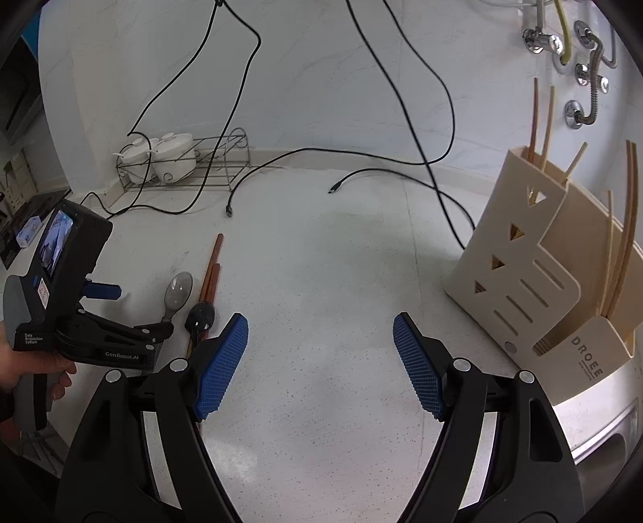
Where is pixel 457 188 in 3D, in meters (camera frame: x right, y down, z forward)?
(0.265, -0.129, 0.413)

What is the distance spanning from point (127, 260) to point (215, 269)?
0.552ft

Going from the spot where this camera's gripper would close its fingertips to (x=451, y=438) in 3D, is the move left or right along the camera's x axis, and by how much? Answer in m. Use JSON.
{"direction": "right", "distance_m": 0.032}

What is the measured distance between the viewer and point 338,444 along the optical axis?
0.15m

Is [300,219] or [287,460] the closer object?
[287,460]

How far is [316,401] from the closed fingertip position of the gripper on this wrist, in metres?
0.10

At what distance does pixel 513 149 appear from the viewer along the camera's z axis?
13.8 cm

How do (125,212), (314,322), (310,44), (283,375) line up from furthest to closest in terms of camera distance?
(125,212) → (310,44) → (314,322) → (283,375)

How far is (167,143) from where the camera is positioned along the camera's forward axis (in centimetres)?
36.9

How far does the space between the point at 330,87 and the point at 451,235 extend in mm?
303

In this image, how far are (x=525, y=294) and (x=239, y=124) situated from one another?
50.3 centimetres

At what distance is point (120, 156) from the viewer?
373 mm

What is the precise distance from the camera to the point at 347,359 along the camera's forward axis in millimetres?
206

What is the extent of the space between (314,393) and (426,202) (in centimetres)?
33.0

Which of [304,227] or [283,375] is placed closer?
[283,375]

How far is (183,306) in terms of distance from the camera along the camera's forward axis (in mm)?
241

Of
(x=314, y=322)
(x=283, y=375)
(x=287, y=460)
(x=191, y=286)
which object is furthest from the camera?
(x=191, y=286)

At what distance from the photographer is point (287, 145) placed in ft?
1.41

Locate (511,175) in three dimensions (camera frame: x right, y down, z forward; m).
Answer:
(0.145, -0.061, 0.139)

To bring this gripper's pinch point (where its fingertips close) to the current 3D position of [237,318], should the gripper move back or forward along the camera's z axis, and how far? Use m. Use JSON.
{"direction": "back", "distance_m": 0.024}

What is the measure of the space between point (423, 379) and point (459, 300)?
0.635 feet

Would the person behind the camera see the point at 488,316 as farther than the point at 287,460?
Yes

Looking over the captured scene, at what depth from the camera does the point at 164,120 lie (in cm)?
40.3

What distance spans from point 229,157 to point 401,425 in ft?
1.67

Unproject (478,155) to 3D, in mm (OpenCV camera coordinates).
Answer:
(298, -189, 369)

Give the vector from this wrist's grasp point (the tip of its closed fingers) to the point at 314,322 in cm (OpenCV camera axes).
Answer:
(-0.6, 2.8, 10.3)

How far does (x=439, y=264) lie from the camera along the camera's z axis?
0.28 meters
